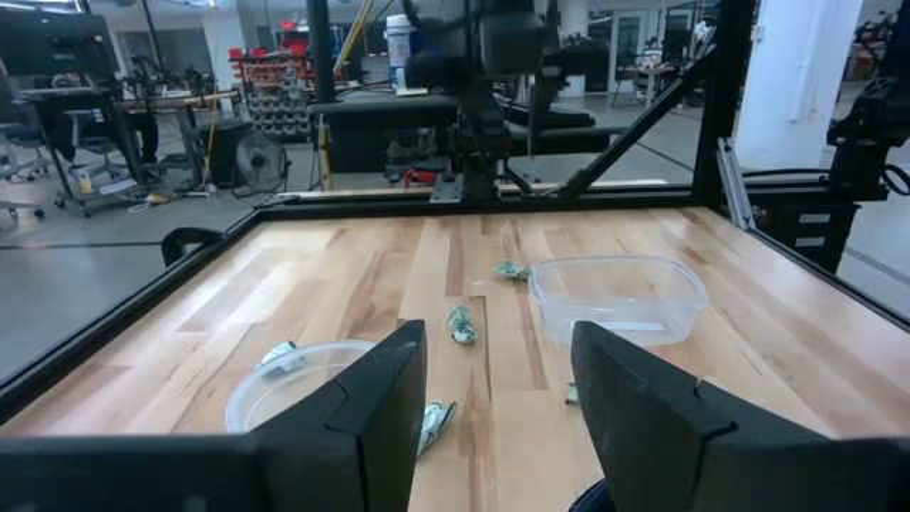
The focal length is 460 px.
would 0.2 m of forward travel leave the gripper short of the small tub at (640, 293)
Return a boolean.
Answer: true
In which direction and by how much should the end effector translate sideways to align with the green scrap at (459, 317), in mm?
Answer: The lateral move that lines the hand up with the green scrap at (459, 317) is 11 mm left.
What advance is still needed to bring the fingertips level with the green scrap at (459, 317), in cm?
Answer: To be level with the green scrap at (459, 317), the gripper must still advance 28.5 cm.
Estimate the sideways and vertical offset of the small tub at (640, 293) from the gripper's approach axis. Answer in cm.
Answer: The alignment correction needed for the small tub at (640, 293) in gripper coordinates is 17.2 cm right and 13.6 cm down.
